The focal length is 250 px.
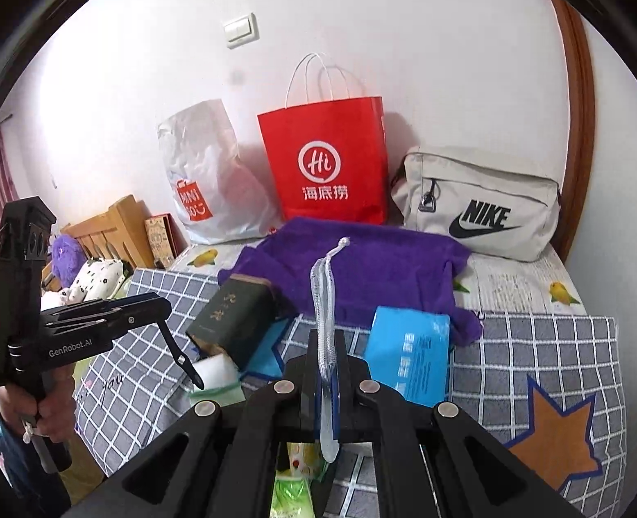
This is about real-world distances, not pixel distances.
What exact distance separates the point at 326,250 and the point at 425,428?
0.428 m

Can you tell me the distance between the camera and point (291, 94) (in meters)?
0.501

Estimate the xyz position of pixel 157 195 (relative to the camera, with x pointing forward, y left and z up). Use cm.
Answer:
(80.3, 61.9, 25.1)

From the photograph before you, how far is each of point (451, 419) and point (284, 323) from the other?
1.035 feet

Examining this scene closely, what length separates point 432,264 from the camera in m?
0.384

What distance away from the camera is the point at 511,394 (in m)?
0.196

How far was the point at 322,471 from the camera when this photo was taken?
0.177m

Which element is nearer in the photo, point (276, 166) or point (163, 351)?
point (163, 351)

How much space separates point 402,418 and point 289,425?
0.111ft

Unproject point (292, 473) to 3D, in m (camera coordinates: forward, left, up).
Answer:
(0.160, 0.025, -0.185)

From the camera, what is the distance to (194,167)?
1.469ft

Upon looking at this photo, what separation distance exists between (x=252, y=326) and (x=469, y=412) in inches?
11.25

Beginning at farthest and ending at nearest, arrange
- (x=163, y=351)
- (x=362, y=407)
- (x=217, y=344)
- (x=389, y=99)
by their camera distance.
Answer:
1. (x=389, y=99)
2. (x=163, y=351)
3. (x=217, y=344)
4. (x=362, y=407)

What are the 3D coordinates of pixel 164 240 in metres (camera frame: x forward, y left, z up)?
(0.854, 0.602, 0.078)

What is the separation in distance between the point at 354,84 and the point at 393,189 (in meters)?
0.256

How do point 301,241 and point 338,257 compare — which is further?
point 301,241

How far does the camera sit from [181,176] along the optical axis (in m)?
0.460

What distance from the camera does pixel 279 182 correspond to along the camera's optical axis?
1.706ft

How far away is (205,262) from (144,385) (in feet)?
1.011

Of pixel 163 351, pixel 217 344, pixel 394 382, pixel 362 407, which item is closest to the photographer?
pixel 362 407

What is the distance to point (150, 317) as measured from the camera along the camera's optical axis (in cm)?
16.2

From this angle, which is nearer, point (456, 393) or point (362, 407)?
point (362, 407)

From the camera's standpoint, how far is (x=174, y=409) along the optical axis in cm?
24.8
